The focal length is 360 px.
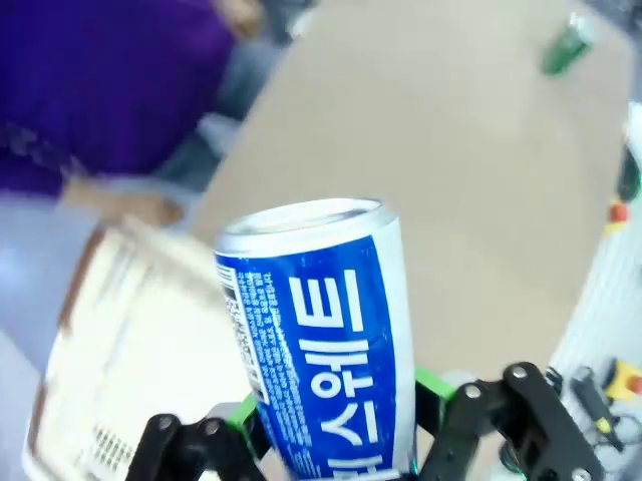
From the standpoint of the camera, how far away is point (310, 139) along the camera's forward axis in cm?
51.4

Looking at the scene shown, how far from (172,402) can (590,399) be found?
778mm

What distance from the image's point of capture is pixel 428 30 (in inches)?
20.69

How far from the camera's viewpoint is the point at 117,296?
0.42 m

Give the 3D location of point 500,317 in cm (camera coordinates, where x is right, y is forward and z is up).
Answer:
(25.6, 49.2, -8.7)

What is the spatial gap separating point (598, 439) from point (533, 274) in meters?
0.47

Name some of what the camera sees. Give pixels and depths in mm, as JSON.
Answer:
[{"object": "basket", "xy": [100, 332], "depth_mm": 413}, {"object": "can", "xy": [322, 332], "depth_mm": 90}]

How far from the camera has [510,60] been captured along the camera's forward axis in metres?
0.51

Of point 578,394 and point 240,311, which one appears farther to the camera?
point 578,394

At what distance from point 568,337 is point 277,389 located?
71.9 centimetres

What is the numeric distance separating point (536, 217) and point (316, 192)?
34.1 cm

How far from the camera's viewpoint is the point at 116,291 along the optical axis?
0.41 meters

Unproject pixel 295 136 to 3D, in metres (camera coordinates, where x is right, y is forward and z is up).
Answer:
(-0.048, 0.514, 0.181)

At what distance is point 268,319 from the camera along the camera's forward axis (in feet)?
0.30

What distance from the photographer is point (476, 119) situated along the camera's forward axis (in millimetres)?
511

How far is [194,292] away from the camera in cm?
50.5

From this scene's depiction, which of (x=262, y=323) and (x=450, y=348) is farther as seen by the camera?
(x=450, y=348)

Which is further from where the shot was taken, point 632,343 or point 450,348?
point 632,343
